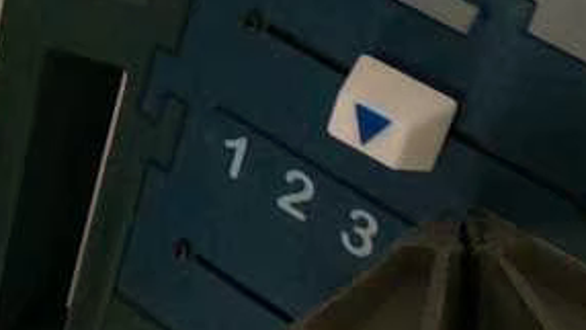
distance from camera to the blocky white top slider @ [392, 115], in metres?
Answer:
0.141 m or so.
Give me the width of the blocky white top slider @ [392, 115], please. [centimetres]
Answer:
2.0 cm wide.
